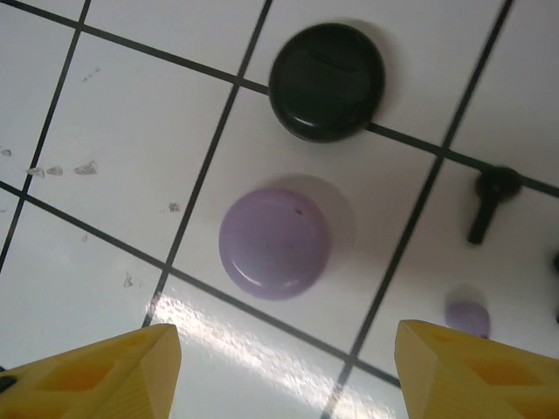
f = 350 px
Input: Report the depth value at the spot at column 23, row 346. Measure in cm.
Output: 20 centimetres
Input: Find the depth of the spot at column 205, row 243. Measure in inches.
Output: 7 inches
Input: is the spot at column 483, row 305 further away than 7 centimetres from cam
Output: yes
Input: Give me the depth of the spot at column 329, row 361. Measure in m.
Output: 0.16 metres
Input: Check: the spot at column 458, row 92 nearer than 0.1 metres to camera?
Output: no
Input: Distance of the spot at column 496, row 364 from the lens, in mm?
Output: 70 millimetres
